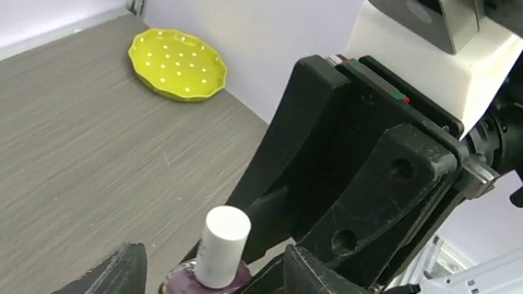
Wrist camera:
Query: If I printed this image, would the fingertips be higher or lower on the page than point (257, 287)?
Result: Higher
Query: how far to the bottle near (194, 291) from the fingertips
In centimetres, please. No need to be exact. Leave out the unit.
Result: 3
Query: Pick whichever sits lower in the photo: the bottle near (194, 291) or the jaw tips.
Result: The bottle near (194, 291)
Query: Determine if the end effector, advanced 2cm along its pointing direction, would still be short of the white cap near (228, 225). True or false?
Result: False
